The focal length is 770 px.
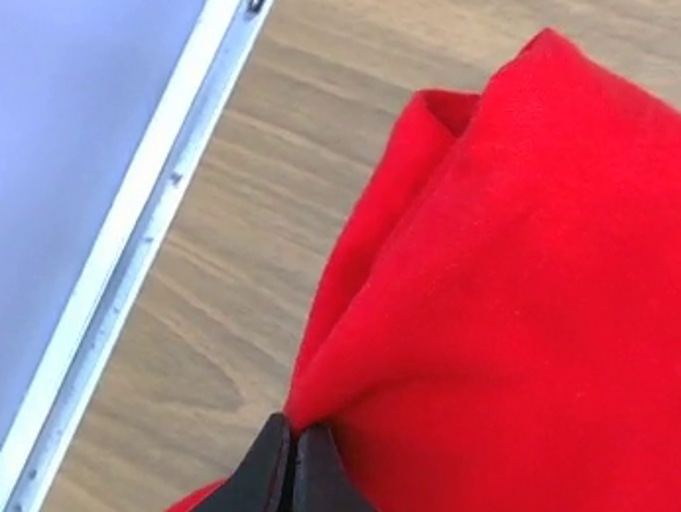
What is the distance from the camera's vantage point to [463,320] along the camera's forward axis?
0.146 m

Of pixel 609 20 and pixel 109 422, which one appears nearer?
pixel 609 20

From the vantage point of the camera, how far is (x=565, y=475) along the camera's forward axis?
0.149m

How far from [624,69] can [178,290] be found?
0.411 ft

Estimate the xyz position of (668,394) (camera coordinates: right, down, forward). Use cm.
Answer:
(6.5, 2.8, 15.1)

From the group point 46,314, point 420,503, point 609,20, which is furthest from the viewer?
point 46,314

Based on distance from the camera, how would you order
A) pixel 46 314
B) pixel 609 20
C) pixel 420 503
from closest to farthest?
pixel 420 503 → pixel 609 20 → pixel 46 314

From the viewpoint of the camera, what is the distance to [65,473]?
0.216 m

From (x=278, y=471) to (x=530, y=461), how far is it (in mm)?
61

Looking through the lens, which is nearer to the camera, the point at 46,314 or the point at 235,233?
the point at 235,233

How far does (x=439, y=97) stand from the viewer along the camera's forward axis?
0.528 ft

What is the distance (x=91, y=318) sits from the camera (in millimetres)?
235

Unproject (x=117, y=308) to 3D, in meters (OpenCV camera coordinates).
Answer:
(-0.067, 0.016, 0.231)

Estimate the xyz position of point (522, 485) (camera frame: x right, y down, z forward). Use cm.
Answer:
(3.6, 4.5, 14.7)

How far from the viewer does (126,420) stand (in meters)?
0.212

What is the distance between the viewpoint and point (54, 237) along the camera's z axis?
238 millimetres

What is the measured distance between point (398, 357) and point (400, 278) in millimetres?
15

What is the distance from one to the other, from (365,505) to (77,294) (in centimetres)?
16.6

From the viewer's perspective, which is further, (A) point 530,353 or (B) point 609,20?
(B) point 609,20

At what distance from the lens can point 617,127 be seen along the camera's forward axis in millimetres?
155

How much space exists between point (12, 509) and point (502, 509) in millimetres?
163

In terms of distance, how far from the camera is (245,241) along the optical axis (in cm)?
20.7

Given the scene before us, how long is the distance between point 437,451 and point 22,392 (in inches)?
5.98
